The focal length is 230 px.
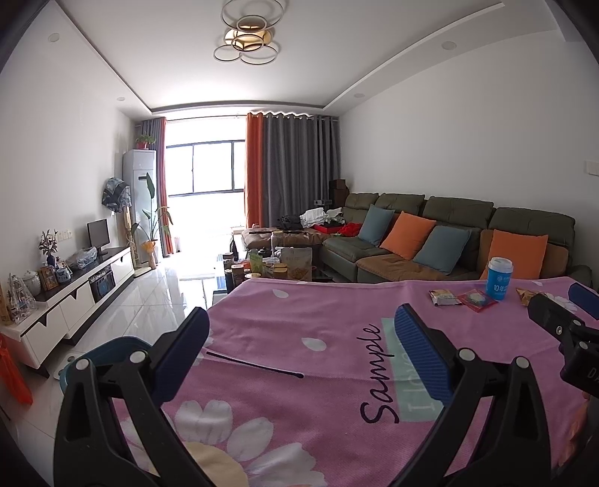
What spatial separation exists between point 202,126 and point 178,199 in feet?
4.301

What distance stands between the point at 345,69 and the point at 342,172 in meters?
1.915

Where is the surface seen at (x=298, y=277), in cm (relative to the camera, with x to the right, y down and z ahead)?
(-1.6, 18.6, 118.5)

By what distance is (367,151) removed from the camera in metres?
3.081

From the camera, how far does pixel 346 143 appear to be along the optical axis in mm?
3643

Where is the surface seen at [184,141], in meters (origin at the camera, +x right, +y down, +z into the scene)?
(-2.012, -1.704, 3.296)

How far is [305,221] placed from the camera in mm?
3116

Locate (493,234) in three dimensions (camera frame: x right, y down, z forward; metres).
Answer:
(1.278, -0.050, 1.146)

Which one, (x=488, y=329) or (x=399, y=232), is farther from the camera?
(x=399, y=232)

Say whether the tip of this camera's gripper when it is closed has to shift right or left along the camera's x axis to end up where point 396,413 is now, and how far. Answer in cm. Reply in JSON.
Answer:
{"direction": "right", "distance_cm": 8.5}

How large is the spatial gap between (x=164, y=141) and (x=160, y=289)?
2362 millimetres

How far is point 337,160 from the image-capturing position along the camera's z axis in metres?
3.920

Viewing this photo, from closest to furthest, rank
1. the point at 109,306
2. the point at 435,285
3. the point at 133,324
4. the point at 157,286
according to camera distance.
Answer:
the point at 435,285 → the point at 133,324 → the point at 109,306 → the point at 157,286

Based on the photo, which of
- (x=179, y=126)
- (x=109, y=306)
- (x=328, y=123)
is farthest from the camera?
(x=328, y=123)

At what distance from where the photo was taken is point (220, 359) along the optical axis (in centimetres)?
23.0

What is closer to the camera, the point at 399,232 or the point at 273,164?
the point at 399,232

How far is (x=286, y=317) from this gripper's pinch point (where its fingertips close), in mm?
221

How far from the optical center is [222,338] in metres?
0.275

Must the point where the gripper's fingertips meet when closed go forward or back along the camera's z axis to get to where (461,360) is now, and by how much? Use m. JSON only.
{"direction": "back", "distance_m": 0.073}

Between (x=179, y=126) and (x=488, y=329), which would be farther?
(x=179, y=126)

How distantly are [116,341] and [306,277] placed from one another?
98.7cm

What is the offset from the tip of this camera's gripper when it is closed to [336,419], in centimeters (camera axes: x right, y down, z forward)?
(3.0, 11.9, 2.4)

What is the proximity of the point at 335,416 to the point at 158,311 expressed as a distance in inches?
79.02

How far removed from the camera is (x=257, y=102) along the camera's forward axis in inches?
121.09

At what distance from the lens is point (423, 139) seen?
6.593 feet

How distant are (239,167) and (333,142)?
1.716 meters

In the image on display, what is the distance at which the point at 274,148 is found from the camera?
3536mm
